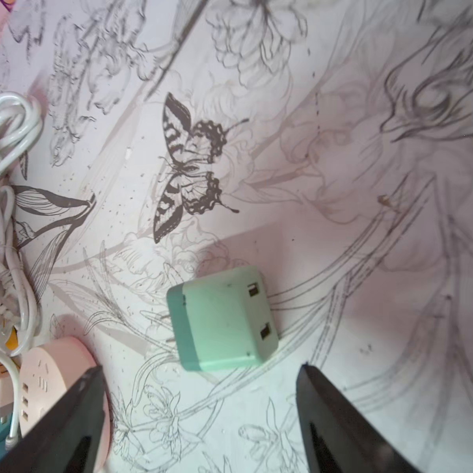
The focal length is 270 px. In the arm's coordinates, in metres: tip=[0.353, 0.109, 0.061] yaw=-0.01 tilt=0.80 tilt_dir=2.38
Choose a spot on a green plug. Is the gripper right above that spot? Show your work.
Green plug: pixel (221, 320)
Going straight down, the gripper lands at: (234, 361)
Offset right in the image ≈ -0.007 m
Offset up in the image ≈ 0.015 m
Image right, in the arm's axes = (cos(yaw), sin(yaw)) = (cos(-0.01), sin(-0.01)) = (1.000, -0.010)
Image up, in the arm's axes = (-sin(yaw), cos(yaw)) = (0.010, 1.000)
Move = offset right * image right + offset up * image up = -0.007 * (1.000, -0.010) + 0.015 * (0.010, 1.000) = (-0.007, 0.015) m
New position = tip + move = (0.353, 0.109) + (-0.007, 0.015) = (0.346, 0.124) m
Distance to move = sqrt((-0.007)^2 + 0.015^2) = 0.017 m
Lined up (within 0.02 m)? 0.017 < 0.02, so yes
